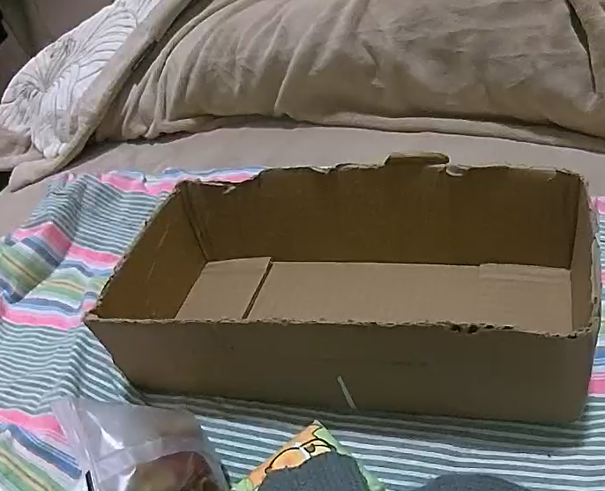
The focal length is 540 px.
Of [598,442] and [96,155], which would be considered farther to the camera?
[96,155]

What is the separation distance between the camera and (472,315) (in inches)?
11.34

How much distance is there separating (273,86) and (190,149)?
0.405 feet

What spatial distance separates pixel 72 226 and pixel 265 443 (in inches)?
13.31

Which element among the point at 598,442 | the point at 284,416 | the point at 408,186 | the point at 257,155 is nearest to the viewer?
the point at 598,442

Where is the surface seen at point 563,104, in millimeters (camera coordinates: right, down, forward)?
(232, -144, 459)

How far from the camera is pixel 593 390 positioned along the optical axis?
22.8cm

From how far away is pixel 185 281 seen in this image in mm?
369

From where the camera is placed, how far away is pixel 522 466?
0.695 ft

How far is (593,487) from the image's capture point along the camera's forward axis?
192mm

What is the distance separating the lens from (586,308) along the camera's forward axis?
0.21 m

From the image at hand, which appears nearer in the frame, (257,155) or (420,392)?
(420,392)

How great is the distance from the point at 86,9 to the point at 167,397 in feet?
6.40

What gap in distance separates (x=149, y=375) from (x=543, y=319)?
0.22 metres

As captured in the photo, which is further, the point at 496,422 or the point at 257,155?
the point at 257,155

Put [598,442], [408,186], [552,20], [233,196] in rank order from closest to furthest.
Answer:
[598,442] → [408,186] → [233,196] → [552,20]

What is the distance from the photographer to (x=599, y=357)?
0.24 meters

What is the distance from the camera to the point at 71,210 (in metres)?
0.49

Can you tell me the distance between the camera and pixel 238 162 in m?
0.58

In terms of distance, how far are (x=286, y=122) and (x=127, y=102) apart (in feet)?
0.79

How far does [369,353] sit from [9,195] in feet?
2.42

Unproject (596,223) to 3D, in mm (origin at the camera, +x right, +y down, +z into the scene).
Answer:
(133, -15, 226)

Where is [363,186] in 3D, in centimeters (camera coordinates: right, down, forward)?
(3.5, -3.5, 31.9)
